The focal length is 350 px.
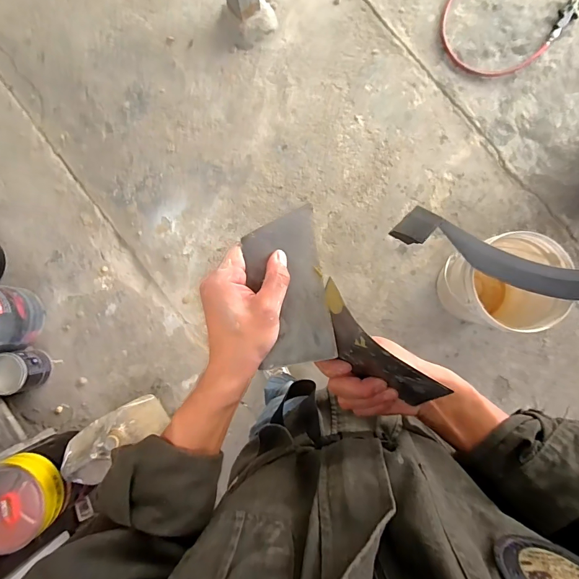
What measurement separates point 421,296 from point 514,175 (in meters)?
0.574

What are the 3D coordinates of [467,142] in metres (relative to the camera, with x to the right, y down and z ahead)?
(0.708, -0.585, 1.394)

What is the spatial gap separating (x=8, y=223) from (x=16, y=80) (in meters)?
0.647

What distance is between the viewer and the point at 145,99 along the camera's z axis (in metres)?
1.503

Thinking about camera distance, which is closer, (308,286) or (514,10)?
(308,286)

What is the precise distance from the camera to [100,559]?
267 millimetres

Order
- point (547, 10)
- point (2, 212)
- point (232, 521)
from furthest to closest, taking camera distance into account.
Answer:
point (2, 212)
point (547, 10)
point (232, 521)

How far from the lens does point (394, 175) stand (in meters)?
1.419

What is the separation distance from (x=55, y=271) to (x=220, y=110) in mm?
984

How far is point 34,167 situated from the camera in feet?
5.132

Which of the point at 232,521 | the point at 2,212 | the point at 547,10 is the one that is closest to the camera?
the point at 232,521

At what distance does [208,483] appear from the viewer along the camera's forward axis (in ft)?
1.021

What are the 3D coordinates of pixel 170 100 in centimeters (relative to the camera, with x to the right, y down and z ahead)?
(-50.7, -80.2, 149.0)

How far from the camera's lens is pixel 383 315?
139.0 centimetres

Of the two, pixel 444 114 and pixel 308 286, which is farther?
pixel 444 114

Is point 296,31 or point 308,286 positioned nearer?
point 308,286

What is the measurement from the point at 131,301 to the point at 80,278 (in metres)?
0.250

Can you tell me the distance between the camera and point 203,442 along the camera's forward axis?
304 millimetres

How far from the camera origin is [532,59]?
134.3 centimetres

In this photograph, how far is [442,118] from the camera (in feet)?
4.572

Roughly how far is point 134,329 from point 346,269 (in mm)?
919

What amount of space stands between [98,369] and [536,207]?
1.879 m

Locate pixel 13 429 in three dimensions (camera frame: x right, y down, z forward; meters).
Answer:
(-0.984, 0.501, 1.253)
